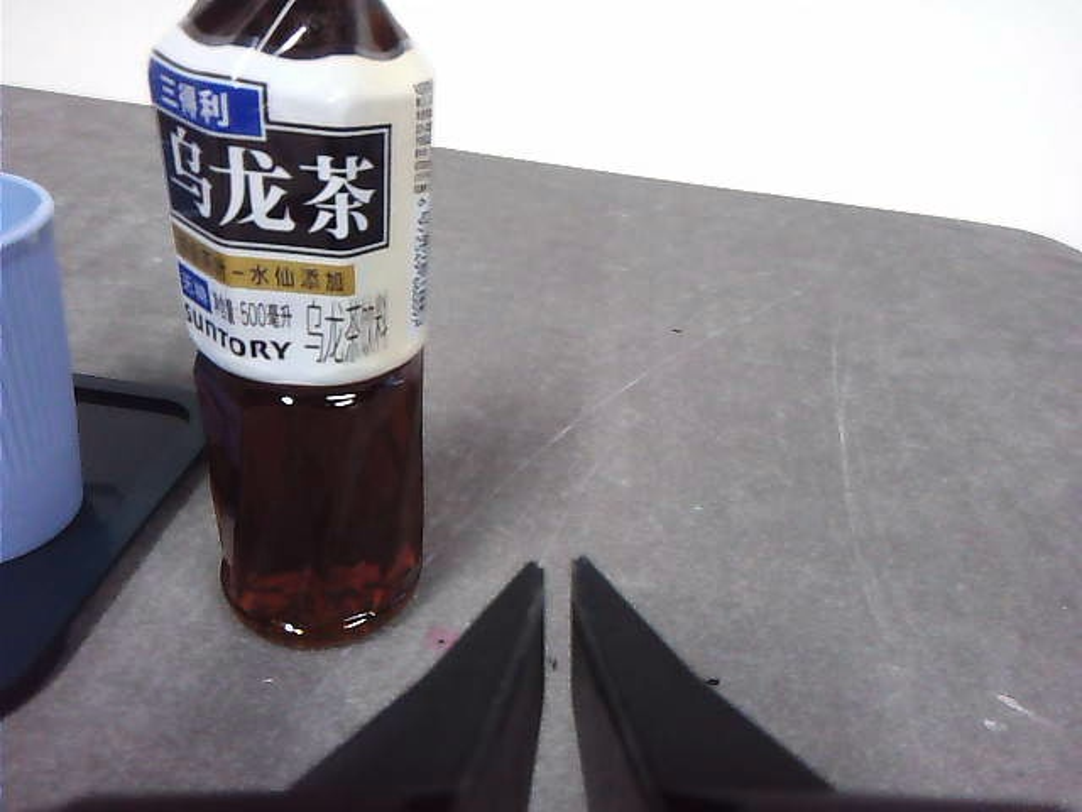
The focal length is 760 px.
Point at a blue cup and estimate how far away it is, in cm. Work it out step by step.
Position in the image: (39, 432)
Edge pixels: (41, 188), (41, 543)
Apparent size = 543 - 188 = 355 px
Actual size ≈ 11.3 cm
Distance = focal length × actual size / apparent size = 760 × 11.3 / 355 = 24.2 cm
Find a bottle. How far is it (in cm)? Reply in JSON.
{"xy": [295, 102], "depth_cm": 15.1}
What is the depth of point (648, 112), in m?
0.648
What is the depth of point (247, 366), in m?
0.183
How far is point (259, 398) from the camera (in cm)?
18.8
